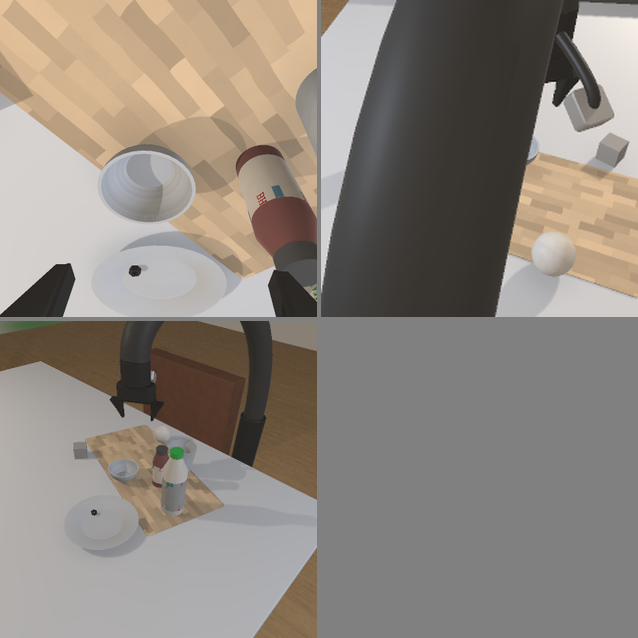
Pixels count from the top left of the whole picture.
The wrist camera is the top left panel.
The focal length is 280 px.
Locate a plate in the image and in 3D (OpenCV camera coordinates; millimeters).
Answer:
[159, 282], at (2, 161, 367)

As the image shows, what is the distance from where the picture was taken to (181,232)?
319 mm

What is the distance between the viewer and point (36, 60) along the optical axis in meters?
0.213

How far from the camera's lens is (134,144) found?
251 millimetres

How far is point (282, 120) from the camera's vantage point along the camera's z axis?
9.05 inches

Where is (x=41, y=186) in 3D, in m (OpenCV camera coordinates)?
(-0.114, 0.028, 0.286)

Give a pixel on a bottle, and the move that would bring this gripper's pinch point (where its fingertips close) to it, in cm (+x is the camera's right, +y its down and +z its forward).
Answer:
[280, 214], offset (7.6, -0.5, 7.7)

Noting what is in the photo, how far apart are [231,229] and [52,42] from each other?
0.248m

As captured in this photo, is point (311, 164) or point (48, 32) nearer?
point (48, 32)

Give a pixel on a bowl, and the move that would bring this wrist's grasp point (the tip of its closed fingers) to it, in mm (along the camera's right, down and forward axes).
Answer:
(146, 185), offset (-16, -17, 168)

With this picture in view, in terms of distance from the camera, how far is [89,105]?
0.759 ft

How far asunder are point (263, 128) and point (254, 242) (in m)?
0.153

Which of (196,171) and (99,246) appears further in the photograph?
(99,246)

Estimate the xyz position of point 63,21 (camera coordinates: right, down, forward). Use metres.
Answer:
(-0.064, -0.093, 0.196)

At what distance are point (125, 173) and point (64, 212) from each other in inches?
3.61

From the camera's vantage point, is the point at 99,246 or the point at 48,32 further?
the point at 99,246

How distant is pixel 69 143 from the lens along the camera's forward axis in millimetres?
254

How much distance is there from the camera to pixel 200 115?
9.10 inches

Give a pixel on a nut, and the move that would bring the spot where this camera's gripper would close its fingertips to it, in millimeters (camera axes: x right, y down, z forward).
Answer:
(135, 270), offset (-33, 93, 239)

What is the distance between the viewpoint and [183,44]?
0.200 m

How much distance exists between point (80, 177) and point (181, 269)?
174mm
